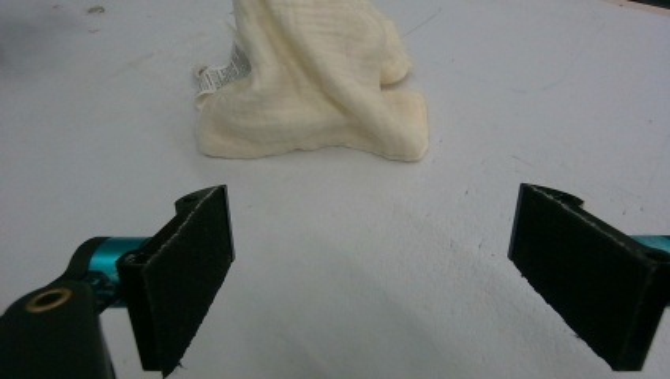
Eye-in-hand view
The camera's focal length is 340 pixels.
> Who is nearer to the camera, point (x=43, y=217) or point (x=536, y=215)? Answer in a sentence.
In this photo, of point (x=43, y=217) and point (x=536, y=215), the one closer to the camera is point (x=536, y=215).
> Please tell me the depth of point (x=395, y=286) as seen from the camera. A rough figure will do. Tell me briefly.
The z-distance from the camera to point (x=395, y=286) is 0.15 m.
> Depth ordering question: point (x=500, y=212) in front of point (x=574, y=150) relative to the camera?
yep
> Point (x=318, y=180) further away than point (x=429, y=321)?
yep
